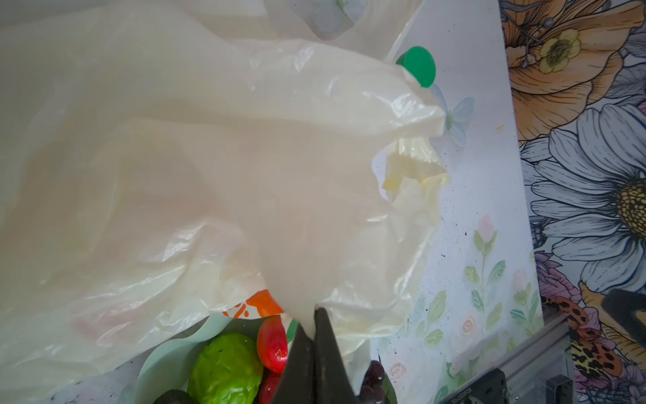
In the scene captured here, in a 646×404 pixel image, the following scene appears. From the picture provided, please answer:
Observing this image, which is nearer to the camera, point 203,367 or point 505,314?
point 203,367

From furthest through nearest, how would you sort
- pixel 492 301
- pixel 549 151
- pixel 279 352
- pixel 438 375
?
pixel 549 151, pixel 492 301, pixel 438 375, pixel 279 352

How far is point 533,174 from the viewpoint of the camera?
0.48m

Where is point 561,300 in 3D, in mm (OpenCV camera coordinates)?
(532, 213, 488)

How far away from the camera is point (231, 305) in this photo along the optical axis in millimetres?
169

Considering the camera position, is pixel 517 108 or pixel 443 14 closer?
pixel 443 14

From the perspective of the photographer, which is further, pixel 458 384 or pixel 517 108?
pixel 517 108

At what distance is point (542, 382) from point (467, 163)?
0.45m

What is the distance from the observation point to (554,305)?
502 millimetres

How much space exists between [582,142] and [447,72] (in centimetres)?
28.4

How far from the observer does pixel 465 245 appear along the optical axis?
39.1cm

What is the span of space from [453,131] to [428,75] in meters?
0.20

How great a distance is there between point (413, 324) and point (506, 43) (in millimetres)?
566

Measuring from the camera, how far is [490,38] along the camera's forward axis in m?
0.41

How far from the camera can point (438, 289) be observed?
0.37 meters

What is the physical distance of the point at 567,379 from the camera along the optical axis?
1.432 feet

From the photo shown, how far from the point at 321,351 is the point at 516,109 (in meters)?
0.64

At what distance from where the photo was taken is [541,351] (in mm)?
456

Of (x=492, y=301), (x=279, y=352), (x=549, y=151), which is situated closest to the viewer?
(x=279, y=352)

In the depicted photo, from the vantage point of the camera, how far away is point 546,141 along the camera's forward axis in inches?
17.86

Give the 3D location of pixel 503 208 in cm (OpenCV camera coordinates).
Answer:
(35.3, 2.5, 42.2)

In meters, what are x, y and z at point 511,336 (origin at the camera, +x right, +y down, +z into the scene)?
(0.374, 0.252, 0.429)
